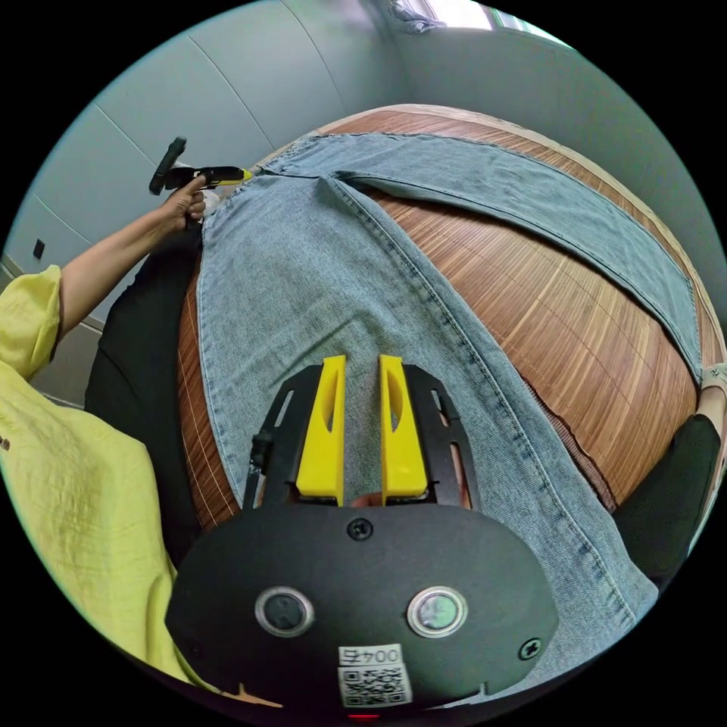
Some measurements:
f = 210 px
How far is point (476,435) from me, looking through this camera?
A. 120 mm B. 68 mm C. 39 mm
A. 120 mm
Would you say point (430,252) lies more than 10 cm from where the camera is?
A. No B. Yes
B. Yes
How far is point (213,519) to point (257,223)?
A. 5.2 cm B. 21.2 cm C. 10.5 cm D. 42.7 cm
D. 42.7 cm
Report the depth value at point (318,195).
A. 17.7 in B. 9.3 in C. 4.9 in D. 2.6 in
B. 9.3 in
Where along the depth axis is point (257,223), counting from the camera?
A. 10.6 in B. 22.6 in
A. 10.6 in
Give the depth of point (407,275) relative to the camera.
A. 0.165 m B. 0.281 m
A. 0.165 m
